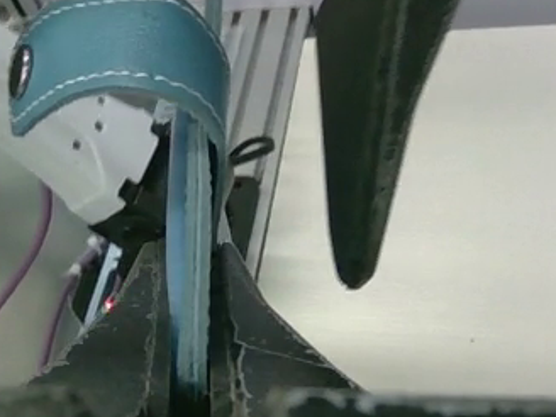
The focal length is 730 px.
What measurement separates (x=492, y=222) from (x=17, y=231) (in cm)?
38.7

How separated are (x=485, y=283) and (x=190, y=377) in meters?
0.449

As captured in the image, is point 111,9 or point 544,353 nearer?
point 111,9

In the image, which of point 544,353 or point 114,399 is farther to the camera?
point 544,353

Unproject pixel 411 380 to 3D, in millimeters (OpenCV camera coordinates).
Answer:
(84, 110, 488)

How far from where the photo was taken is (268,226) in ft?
1.900

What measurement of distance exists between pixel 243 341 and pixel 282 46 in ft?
2.048

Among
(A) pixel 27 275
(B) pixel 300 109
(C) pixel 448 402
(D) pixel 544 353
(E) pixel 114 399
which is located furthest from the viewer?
(B) pixel 300 109

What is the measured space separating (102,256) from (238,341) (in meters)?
0.515

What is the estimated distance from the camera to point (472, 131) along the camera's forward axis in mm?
593

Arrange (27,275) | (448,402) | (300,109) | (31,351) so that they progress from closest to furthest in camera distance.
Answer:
(448,402)
(31,351)
(27,275)
(300,109)

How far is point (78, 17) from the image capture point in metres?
0.112

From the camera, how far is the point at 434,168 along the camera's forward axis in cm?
58.0

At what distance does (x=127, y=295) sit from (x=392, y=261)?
44.3cm

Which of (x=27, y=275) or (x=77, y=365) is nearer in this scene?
(x=77, y=365)

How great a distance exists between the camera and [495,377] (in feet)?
1.570

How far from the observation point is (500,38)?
64.5 centimetres

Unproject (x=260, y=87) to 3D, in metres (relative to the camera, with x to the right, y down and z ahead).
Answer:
(-0.018, -0.111, 0.667)

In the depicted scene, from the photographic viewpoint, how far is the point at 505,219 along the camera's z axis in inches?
21.34

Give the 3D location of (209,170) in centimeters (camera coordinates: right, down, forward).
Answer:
(-1.1, -0.6, 11.5)

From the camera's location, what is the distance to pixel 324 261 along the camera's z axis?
21.68 inches

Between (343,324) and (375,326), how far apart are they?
0.86 inches

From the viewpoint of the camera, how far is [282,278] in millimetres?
548
